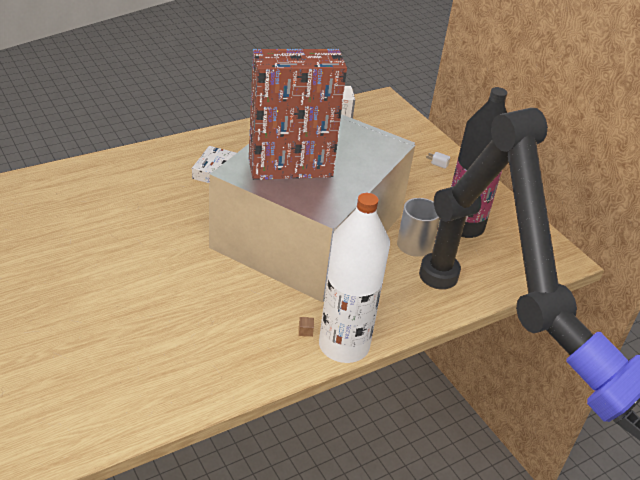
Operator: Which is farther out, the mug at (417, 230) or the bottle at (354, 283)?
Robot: mug
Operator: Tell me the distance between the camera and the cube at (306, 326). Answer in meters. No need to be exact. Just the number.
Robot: 1.4
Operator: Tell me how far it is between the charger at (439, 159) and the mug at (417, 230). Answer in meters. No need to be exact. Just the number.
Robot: 0.3
